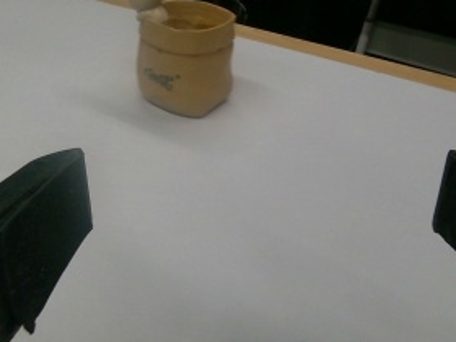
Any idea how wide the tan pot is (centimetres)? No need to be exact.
8 cm
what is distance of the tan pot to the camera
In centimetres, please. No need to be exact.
26 cm
